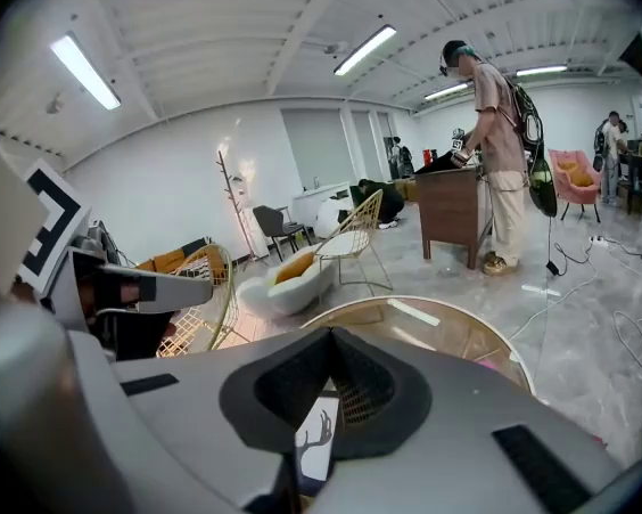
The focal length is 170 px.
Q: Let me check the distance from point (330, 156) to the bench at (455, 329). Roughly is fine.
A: 3.8 m
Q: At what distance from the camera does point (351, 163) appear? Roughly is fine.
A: 3.7 m
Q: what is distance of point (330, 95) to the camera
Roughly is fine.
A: 2.8 m
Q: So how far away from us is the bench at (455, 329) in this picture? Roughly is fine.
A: 0.4 m
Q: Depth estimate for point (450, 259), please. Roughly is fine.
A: 1.3 m
